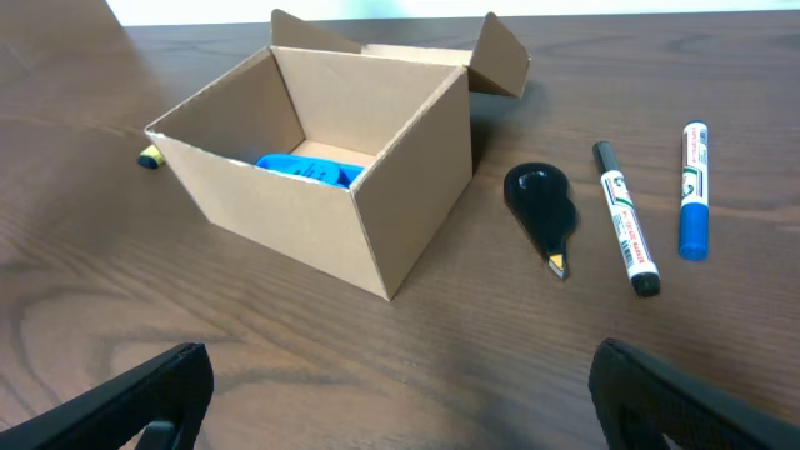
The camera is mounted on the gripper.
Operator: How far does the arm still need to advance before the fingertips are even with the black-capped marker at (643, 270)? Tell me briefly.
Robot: I'd say 13.2cm.
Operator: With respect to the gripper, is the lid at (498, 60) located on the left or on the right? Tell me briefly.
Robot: For the lid at (498, 60), it's right.
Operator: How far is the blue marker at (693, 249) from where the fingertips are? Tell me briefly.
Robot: About 23.6cm.
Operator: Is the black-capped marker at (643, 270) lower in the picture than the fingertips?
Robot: No.
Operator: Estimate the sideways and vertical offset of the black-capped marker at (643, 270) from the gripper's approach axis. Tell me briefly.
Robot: Shift 14.3cm right and 5.2cm down.
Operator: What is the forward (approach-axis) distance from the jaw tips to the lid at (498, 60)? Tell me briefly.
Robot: That'd be 25.0cm.
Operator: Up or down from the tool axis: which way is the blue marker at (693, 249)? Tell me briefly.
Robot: It's down in the gripper's frame.
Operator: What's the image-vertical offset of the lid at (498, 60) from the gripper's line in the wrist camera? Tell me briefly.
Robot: It's 5.7cm up.
